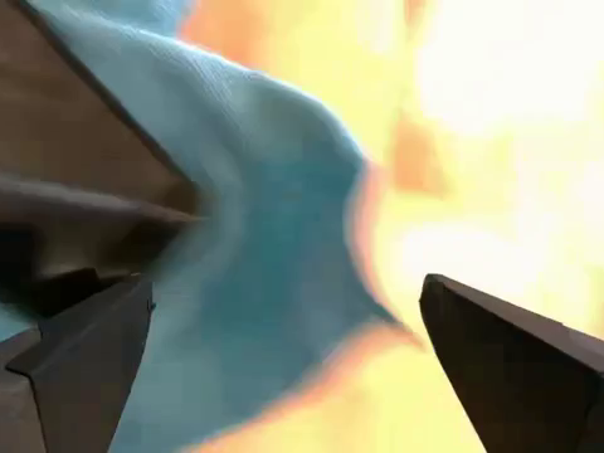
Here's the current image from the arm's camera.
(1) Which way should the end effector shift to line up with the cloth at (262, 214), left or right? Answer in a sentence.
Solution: To bring the tool in line with the cloth at (262, 214), nudge it left.
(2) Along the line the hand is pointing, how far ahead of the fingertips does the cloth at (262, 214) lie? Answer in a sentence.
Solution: Projected onto the approach axis, the distance from the fingertips to the cloth at (262, 214) comes to 7.3 centimeters.
